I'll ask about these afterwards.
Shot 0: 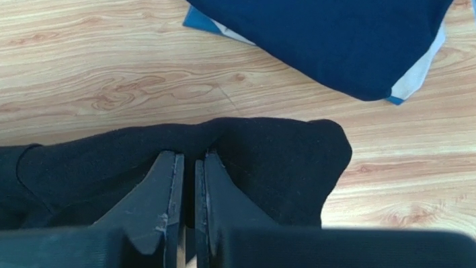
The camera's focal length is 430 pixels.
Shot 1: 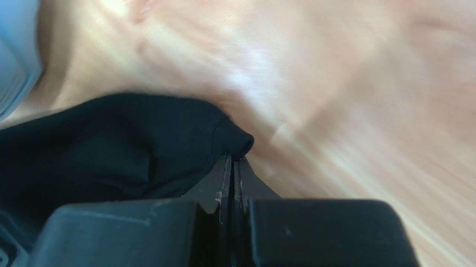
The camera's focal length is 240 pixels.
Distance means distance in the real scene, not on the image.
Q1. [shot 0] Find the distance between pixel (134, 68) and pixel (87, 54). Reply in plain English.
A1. Best guess: 0.054m.

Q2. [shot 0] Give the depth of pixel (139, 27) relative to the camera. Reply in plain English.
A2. Estimated at 0.461m.

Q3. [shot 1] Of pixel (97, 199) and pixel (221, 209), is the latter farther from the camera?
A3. no

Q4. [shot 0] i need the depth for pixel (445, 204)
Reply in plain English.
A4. About 0.471m.

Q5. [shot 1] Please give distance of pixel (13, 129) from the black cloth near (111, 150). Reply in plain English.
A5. Just about 0.075m.

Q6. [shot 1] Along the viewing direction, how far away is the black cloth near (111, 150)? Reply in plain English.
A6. Roughly 0.193m.

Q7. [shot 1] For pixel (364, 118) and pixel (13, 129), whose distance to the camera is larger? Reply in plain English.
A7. That's pixel (13, 129).

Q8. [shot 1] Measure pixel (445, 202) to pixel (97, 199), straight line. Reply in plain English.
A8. approx 0.250m

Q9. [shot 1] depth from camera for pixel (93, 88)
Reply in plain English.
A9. It's 0.199m away.

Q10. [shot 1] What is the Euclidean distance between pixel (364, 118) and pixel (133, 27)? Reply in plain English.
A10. Best guess: 0.170m.

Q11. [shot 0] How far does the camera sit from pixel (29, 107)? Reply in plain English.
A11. 0.446m or so.

